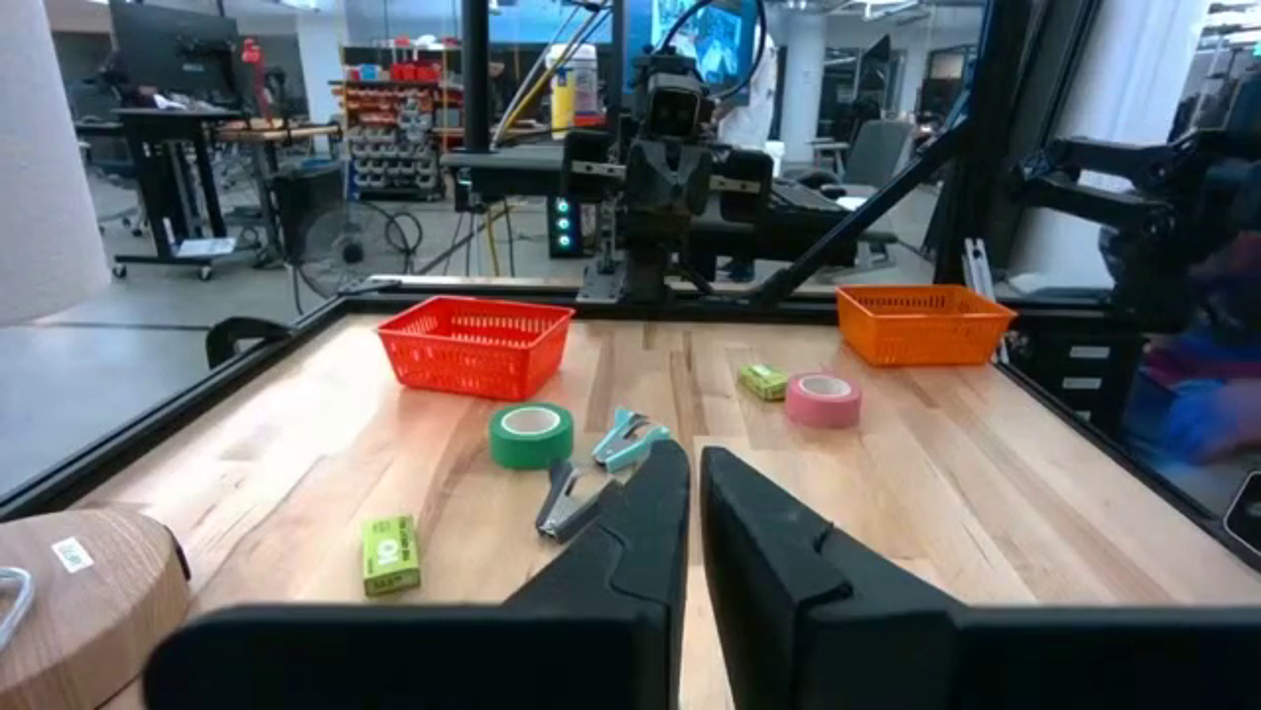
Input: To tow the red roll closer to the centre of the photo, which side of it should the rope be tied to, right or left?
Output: Left
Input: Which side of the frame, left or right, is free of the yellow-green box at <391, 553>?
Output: Right
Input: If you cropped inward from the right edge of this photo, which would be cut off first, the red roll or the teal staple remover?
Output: The red roll
